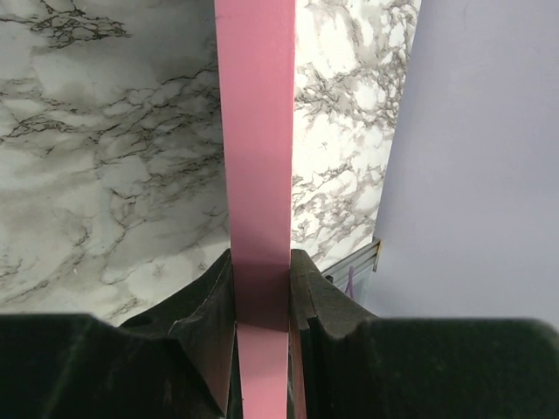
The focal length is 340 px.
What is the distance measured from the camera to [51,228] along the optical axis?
284 millimetres

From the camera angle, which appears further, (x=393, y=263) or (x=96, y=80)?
(x=393, y=263)

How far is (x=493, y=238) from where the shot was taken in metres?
0.66

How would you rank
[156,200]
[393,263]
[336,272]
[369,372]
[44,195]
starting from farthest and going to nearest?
[393,263]
[336,272]
[156,200]
[44,195]
[369,372]

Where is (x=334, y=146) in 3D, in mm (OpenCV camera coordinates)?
(85, -110, 560)

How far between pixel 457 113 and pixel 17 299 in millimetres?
717

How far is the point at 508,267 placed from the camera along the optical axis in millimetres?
659

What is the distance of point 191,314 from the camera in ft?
0.26

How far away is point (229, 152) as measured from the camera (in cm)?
10.2

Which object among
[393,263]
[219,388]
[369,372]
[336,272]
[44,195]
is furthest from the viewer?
[393,263]

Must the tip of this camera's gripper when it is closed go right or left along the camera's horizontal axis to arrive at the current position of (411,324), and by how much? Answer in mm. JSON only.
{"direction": "right", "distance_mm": 19}

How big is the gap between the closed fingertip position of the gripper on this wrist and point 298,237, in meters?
0.42

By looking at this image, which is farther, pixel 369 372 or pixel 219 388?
pixel 219 388

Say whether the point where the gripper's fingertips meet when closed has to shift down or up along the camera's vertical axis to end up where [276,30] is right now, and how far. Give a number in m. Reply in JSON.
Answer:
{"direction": "up", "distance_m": 0.066}

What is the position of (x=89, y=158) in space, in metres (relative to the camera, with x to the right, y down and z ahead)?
(-0.164, -0.047, 0.288)

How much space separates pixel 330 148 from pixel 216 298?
49.0 cm

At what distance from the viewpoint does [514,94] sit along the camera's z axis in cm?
58.4

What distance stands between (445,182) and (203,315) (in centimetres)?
71.7

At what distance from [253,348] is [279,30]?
0.374 feet

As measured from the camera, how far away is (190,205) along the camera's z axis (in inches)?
15.14

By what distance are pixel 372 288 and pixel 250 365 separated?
0.79 metres

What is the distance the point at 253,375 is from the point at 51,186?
235 mm

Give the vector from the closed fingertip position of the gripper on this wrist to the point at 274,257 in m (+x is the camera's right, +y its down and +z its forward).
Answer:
(0.004, -0.004, -0.032)

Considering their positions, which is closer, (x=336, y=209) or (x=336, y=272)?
(x=336, y=209)

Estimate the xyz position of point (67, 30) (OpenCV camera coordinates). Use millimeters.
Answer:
(-157, -134, 248)

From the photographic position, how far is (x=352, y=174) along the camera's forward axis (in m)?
0.64

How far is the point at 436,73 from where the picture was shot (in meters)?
0.66
